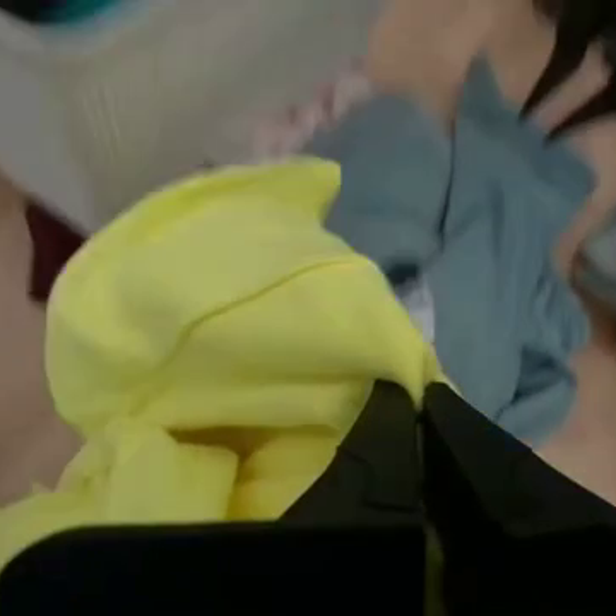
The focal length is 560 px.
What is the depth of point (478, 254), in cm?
41.9
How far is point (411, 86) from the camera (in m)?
0.546
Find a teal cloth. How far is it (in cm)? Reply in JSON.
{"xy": [457, 206], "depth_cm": 43.4}
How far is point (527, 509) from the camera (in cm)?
6.1
